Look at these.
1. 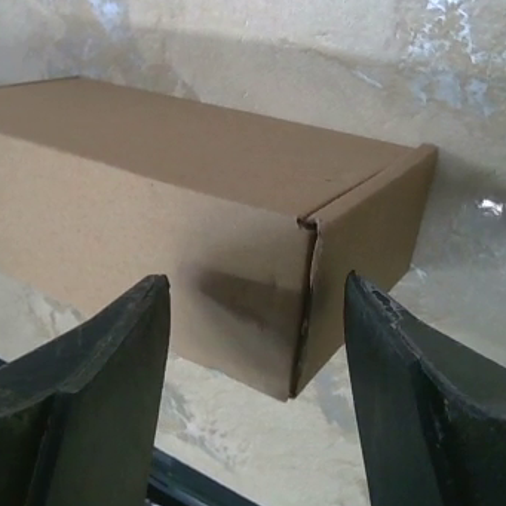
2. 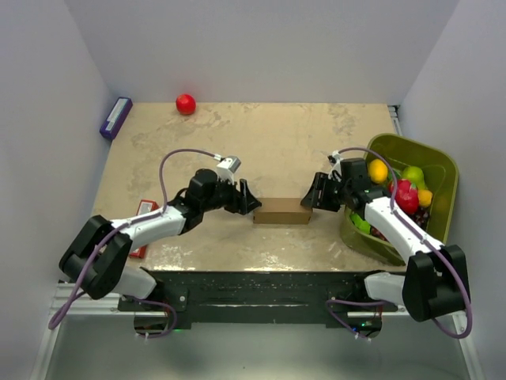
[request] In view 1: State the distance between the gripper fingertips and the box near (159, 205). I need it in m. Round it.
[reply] approx. 0.03 m
